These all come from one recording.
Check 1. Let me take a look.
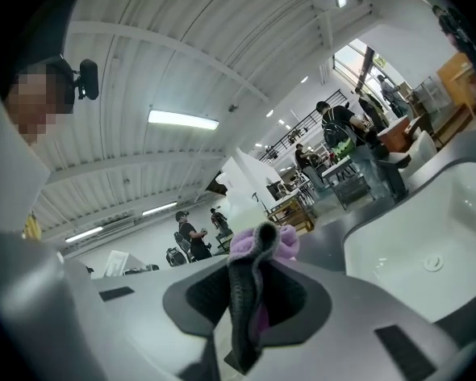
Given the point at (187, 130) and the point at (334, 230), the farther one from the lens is the point at (187, 130).
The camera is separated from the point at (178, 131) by 2.11 m.
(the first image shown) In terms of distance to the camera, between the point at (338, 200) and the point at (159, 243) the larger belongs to the point at (159, 243).
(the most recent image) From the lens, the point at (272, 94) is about 2.27 m away.
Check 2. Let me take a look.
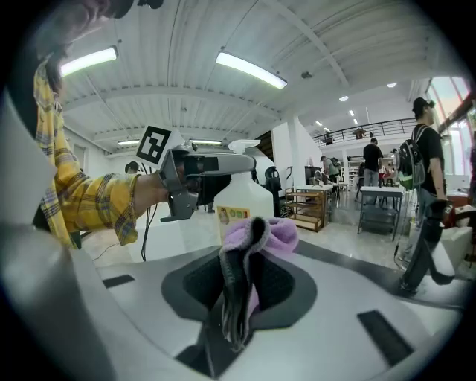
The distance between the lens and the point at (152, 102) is 1.64 m.
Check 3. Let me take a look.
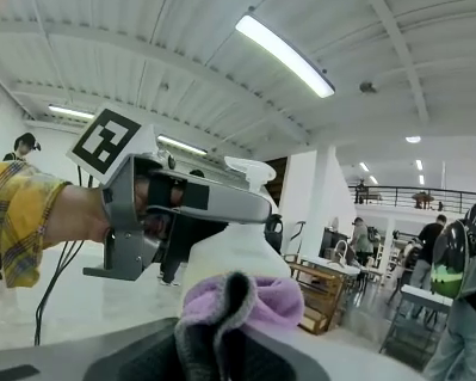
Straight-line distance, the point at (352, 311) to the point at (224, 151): 3.85 m.
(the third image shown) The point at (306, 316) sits 1.67 m from the camera.
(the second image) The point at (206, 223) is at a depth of 2.66 m.
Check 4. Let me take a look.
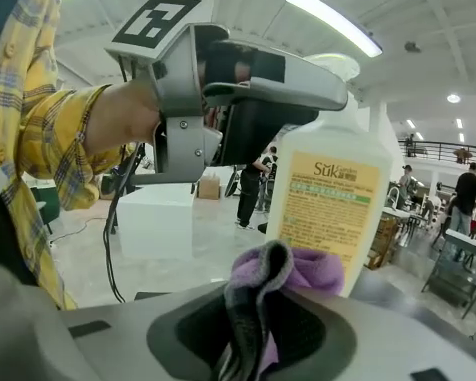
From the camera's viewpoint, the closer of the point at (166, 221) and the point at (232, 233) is the point at (166, 221).
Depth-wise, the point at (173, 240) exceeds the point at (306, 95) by 1.33 m.
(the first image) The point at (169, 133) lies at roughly 2.01 m from the camera.
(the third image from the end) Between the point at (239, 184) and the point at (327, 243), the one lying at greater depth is the point at (327, 243).
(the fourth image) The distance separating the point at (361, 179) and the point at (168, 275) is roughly 1.49 m.
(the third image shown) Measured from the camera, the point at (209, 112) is 3.24 m away.
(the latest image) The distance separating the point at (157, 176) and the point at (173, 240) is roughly 1.53 m.
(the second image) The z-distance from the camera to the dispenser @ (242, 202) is 0.17 m.
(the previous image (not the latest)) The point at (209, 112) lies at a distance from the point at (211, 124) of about 0.42 m.
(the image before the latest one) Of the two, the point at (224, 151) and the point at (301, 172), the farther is the point at (224, 151).
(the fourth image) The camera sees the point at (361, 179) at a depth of 0.09 m.
